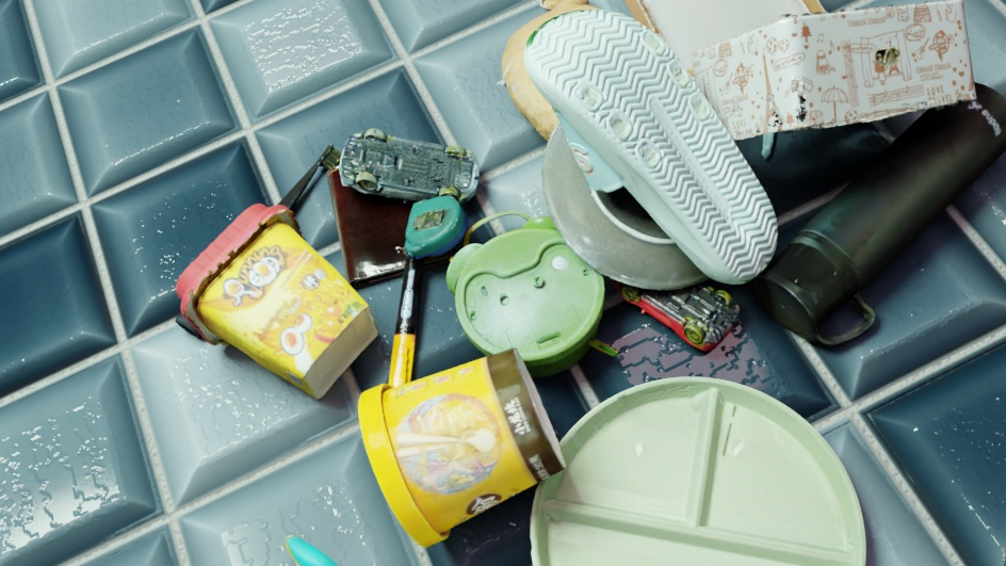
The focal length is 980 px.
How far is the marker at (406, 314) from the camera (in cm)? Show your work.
Edges: (414, 259), (399, 386)
Actual size across the line of sight ≈ 10.5 cm
Size in pixels = √((414 - 399)² + (386 - 259)²) = 128 px
Depth = focal length · actual size / size in pixels = 980 · 10.5 / 128 = 80.4 cm
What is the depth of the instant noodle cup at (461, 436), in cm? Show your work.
Edges: (376, 479), (544, 407)
Actual size across the line of sight ≈ 13.0 cm
Size in pixels = √((544 - 376)² + (479 - 407)²) = 183 px
Depth = focal length · actual size / size in pixels = 980 · 13.0 / 183 = 69.6 cm
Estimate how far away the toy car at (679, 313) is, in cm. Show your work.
Edges: (621, 286), (713, 349)
Actual size across the line of sight ≈ 8.8 cm
Size in pixels = √((713 - 621)² + (349 - 286)²) = 112 px
Depth = focal length · actual size / size in pixels = 980 · 8.8 / 112 = 77.0 cm
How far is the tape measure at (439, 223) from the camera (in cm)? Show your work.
Edges: (437, 196), (436, 257)
Actual size across the line of sight ≈ 5.1 cm
Size in pixels = √((437 - 436)² + (257 - 196)²) = 61 px
Depth = focal length · actual size / size in pixels = 980 · 5.1 / 61 = 81.9 cm
